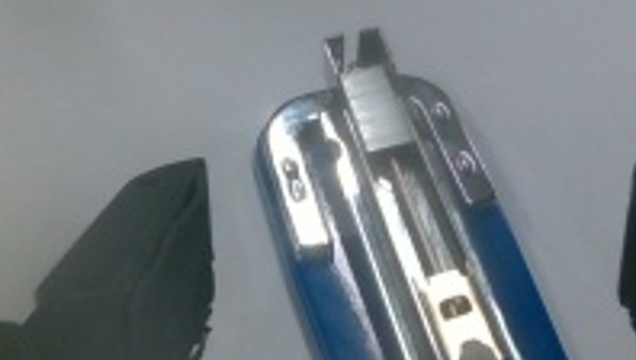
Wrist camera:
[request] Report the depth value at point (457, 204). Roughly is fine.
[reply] It's 7 in away.
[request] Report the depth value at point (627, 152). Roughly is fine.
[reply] It's 8 in away.
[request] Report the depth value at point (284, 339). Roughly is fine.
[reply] It's 7 in away.
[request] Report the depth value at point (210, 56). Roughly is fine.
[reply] It's 9 in away.
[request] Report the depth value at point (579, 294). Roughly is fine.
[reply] It's 7 in away.
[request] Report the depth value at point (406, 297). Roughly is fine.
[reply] It's 6 in away.
